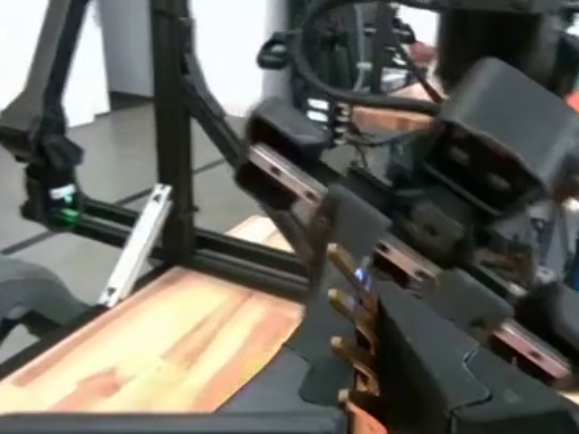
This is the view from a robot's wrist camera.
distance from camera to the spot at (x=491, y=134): 17.2 cm
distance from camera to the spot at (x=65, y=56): 70.7 cm
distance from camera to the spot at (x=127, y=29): 419.3 cm
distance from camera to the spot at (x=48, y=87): 69.2 cm
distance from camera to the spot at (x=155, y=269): 65.4 cm
